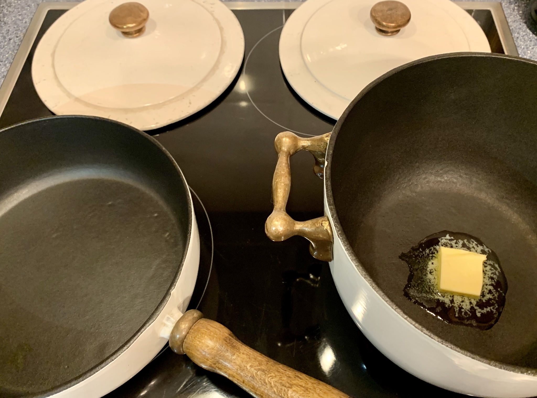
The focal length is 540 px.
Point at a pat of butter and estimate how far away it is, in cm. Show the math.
Pixel: (460, 271)
Edges: (439, 248), (480, 294)
Size in the image = √((480 - 439)² + (294 - 248)²) = 62 px
Real size ≈ 5.6 cm
Depth = focal length · real size / size in the image = 540 · 5.6 / 62 = 48.8 cm
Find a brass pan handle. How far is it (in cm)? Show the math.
Pixel: (283, 188)
Edges: (291, 132), (313, 256)
Size in the image = √((313 - 291)² + (256 - 132)²) = 126 px
Real size ≈ 10.1 cm
Depth = focal length · real size / size in the image = 540 · 10.1 / 126 = 43.3 cm
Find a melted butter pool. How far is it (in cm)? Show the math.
Pixel: (450, 301)
Edges: (401, 253), (501, 313)
Size in the image = √((501 - 401)² + (313 - 253)²) = 117 px
Real size ≈ 11.0 cm
Depth = focal length · real size / size in the image = 540 · 11.0 / 117 = 50.8 cm
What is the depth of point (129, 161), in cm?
56.9
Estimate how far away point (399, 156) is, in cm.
58.1
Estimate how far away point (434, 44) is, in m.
0.616
